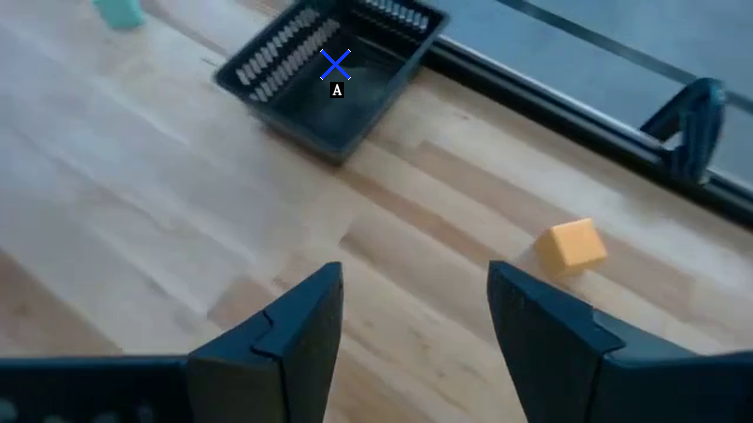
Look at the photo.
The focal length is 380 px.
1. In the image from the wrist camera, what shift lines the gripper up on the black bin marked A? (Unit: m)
0.056 m to the left, 0.061 m up
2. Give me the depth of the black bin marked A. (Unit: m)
0.348 m
